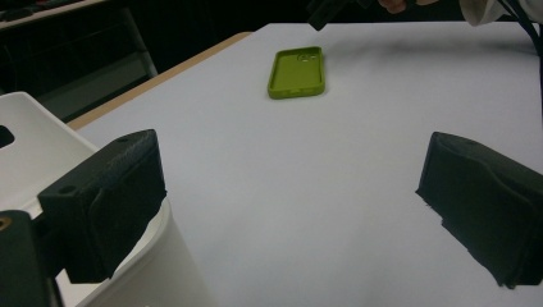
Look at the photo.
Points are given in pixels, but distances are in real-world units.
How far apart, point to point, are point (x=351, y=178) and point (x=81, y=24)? 198.9 centimeters
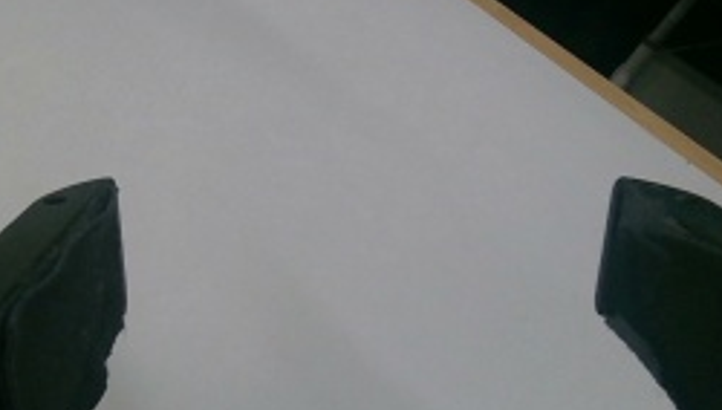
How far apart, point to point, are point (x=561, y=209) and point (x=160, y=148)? 19.3 centimeters
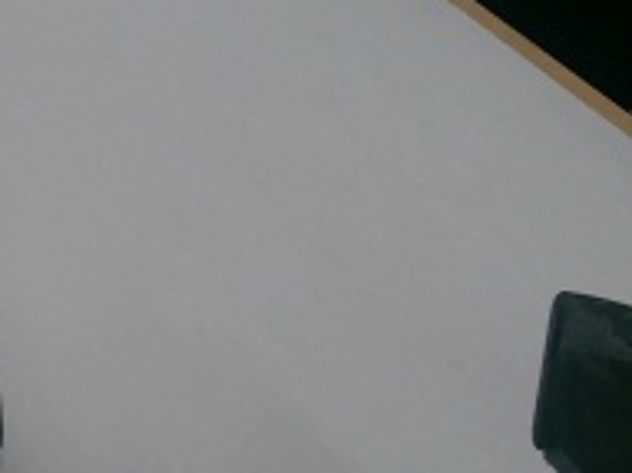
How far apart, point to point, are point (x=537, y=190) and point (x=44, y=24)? 21.1 centimeters
